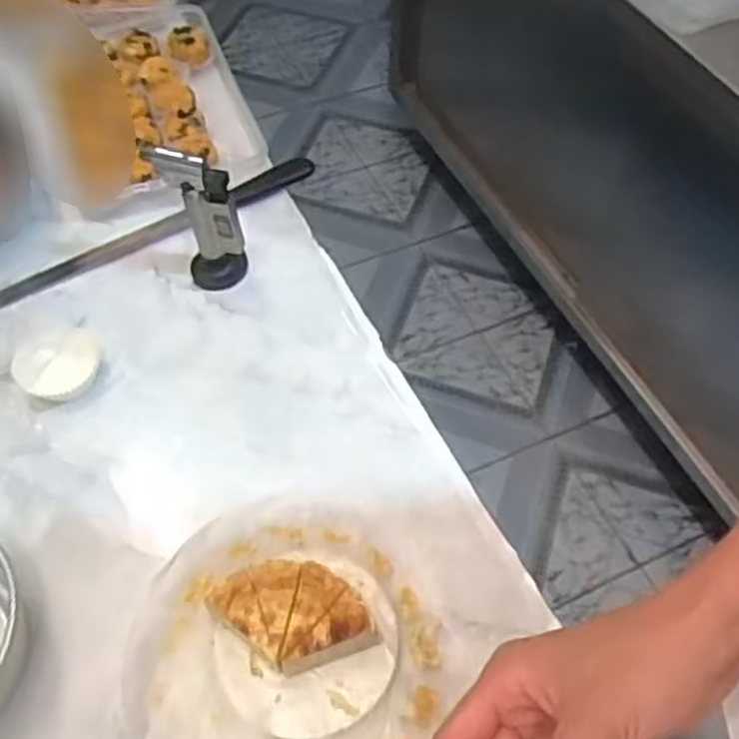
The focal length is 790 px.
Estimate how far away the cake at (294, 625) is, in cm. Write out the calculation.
Endpoints: (206, 598), (381, 640)
Actual span: about 13.1 cm
Span in pixels = sqrt((381 - 206)^2 + (640 - 598)^2) = 180 px
Depth = focal length * actual span / span in pixels = 790 * 13.1 / 180 = 57.5 cm
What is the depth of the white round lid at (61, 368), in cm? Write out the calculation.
Endpoints: (10, 364), (100, 364)
Actual span: about 7.7 cm
Span in pixels = 100 - 10 = 90 px
Depth = focal length * actual span / span in pixels = 790 * 7.7 / 90 = 67.6 cm
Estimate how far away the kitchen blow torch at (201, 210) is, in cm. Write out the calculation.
Endpoints: (162, 146), (222, 290)
Actual span: about 14.4 cm
Span in pixels = sqrt((222 - 162)^2 + (290 - 146)^2) = 156 px
Depth = focal length * actual span / span in pixels = 790 * 14.4 / 156 = 72.9 cm
